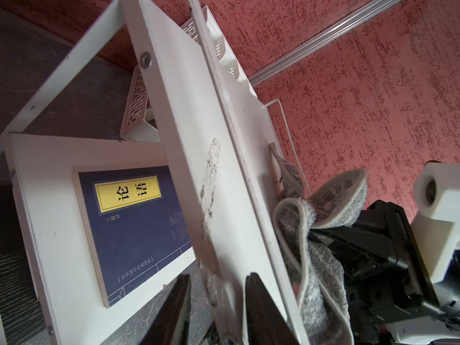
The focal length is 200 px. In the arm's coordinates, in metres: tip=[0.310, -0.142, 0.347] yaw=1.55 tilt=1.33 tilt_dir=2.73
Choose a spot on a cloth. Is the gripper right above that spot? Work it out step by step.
Cloth: at (333, 206)
Going straight down, the gripper lands at: (60, 302)
Gap right in the picture ~ 0.101 m
Gap up in the picture ~ 0.066 m
Picture right, in the arm's axes = (cos(yaw), sin(yaw)) = (cos(1.55), sin(1.55)) = (0.021, 1.000)
Picture up, in the arm's axes = (-sin(yaw), cos(yaw)) = (-1.000, 0.021)
Move = gap right * picture right + gap up * picture up = 0.101 * (0.021, 1.000) + 0.066 * (-1.000, 0.021) = (-0.064, 0.102) m
New position = tip + move = (0.310, -0.142) + (-0.064, 0.102) = (0.246, -0.040) m
Length of the move = sqrt((-0.064)**2 + 0.102**2) = 0.120 m
Lined up (within 0.02 m)? 0.120 >= 0.02, so no
